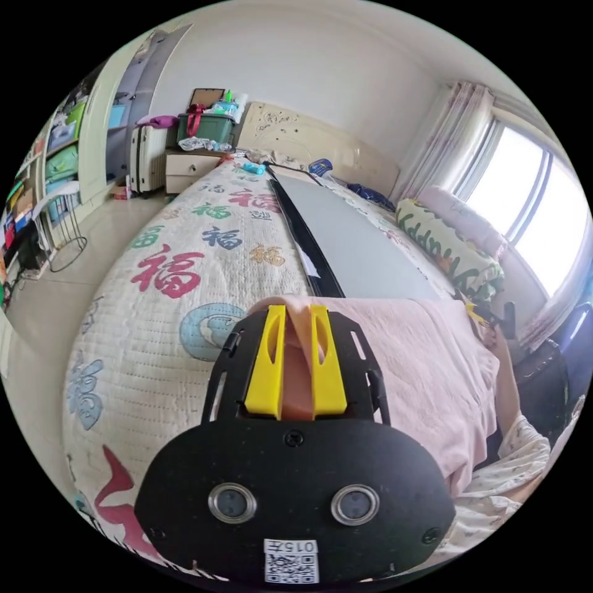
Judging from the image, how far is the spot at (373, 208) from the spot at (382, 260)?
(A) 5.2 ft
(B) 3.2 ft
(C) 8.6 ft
(A)
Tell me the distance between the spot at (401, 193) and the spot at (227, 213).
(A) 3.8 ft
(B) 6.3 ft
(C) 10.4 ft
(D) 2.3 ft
(C)
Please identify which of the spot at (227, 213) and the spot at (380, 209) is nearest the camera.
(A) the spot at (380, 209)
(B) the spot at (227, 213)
(B)
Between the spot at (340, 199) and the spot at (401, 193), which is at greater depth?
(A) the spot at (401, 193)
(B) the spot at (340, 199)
(A)
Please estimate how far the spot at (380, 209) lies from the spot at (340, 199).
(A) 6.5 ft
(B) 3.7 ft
(B)
